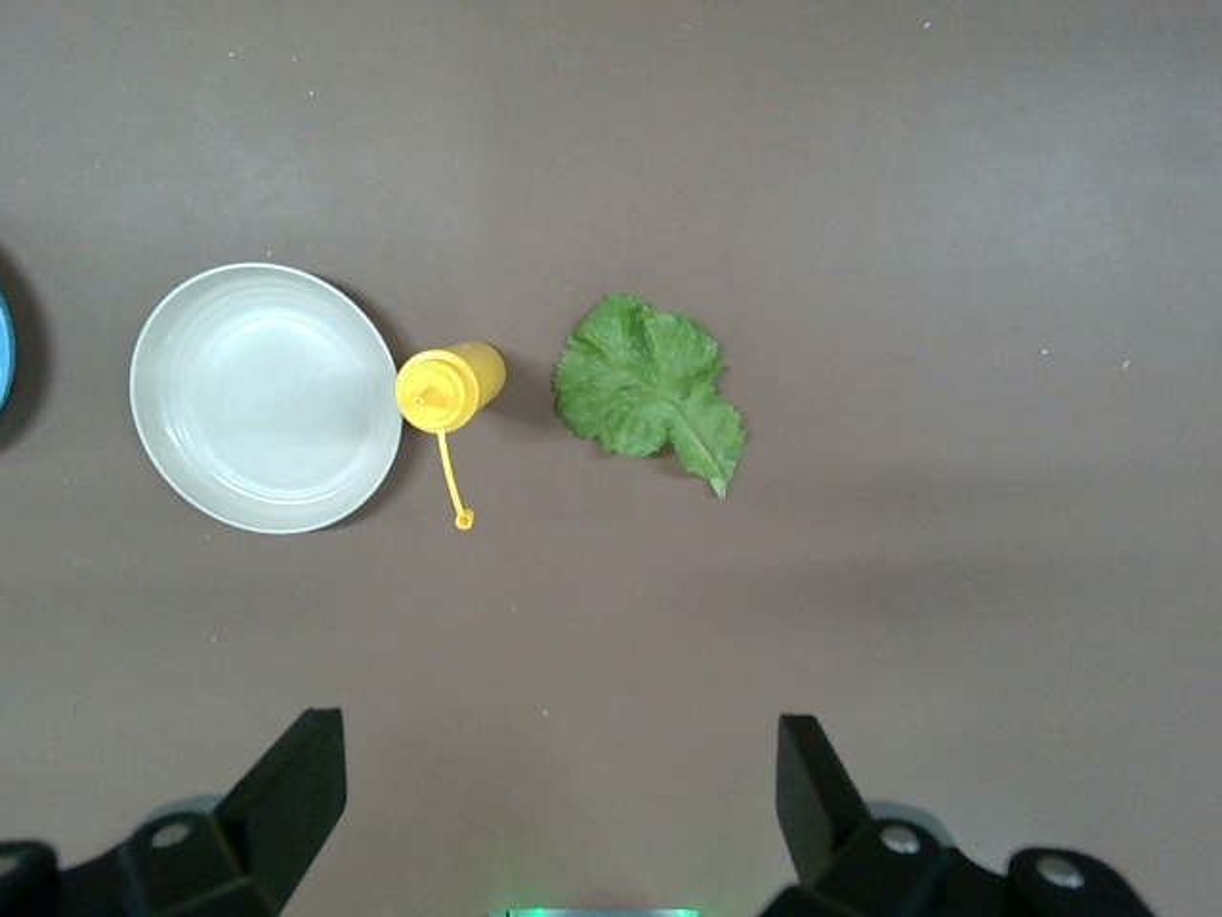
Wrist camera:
I'd like to know the width of the leaf. Report lengths in cm. Just the number.
14.3

Work out whether the yellow bottle or the leaf is the more distant one.
leaf

